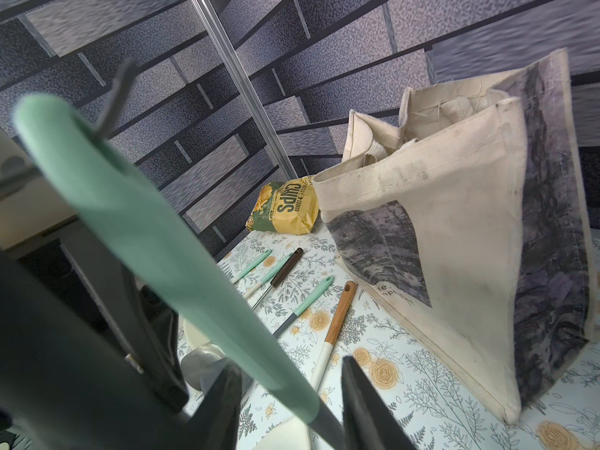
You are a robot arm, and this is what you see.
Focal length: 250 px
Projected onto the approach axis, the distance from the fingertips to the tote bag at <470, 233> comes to 14.5 centimeters.
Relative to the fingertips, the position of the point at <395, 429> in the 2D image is lower.
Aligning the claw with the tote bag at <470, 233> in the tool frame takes 16.7 centimeters to the right and 2.1 centimeters down.
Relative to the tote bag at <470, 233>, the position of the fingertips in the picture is lower.
